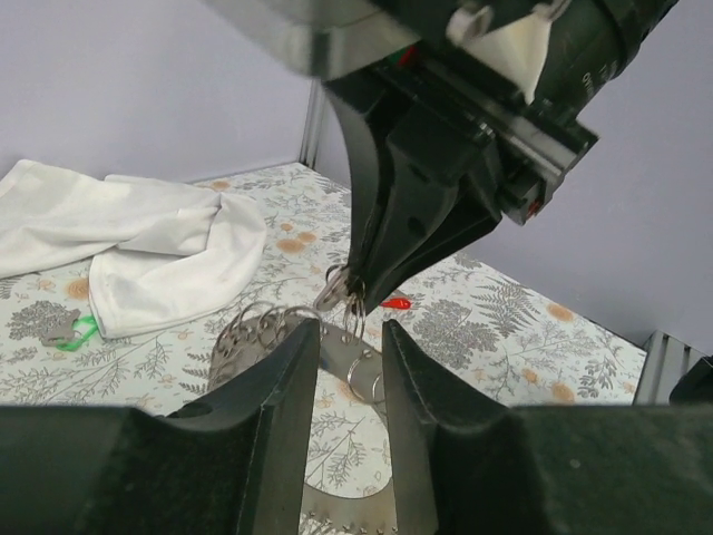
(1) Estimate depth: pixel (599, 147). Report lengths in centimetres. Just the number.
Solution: 62.6
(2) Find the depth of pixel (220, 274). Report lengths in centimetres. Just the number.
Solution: 51.2
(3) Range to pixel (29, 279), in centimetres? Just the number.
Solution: 46.0
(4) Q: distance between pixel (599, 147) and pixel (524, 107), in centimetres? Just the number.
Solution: 61.9
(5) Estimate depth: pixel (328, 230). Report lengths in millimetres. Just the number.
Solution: 696
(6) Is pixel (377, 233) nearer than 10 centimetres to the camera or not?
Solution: No.
